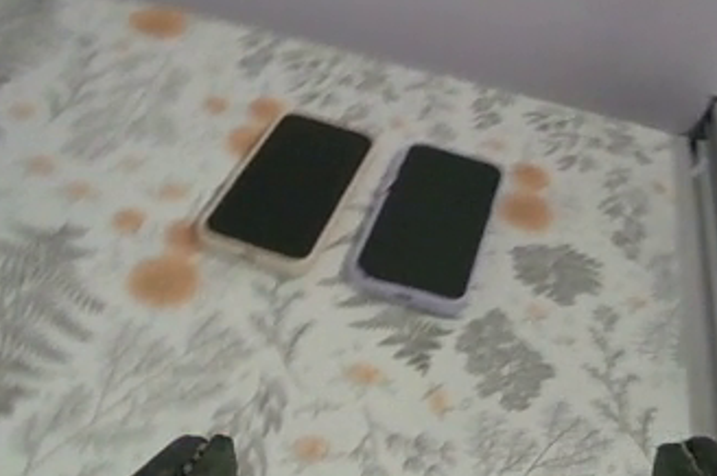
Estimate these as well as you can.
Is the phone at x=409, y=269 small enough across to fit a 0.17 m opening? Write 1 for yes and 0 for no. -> 1
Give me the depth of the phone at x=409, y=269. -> 582 mm
